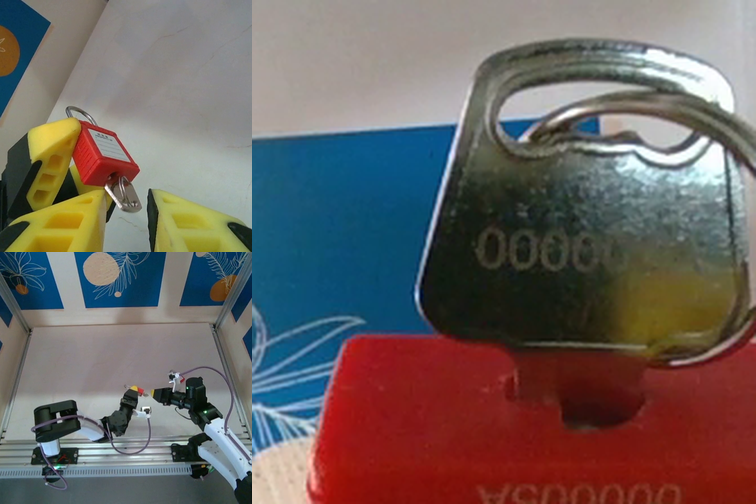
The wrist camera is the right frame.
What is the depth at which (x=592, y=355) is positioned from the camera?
0.067 metres

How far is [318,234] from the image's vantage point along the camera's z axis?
0.544 meters

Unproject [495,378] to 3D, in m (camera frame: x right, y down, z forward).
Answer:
(-0.001, 0.010, 0.073)

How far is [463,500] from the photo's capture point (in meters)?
0.061

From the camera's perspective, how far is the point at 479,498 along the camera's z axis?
61mm

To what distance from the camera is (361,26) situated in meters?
0.551

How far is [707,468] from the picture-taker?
0.061 metres

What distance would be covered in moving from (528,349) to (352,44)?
509mm

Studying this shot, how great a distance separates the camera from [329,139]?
0.545m

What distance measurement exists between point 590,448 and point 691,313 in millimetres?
13

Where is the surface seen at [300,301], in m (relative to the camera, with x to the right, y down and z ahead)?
(-0.123, 0.031, 0.545)

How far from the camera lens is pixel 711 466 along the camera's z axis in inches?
2.41

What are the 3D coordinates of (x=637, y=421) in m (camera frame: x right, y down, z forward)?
(0.010, 0.013, 0.066)

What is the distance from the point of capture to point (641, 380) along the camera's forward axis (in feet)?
0.222

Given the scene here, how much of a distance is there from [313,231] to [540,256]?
49.2cm
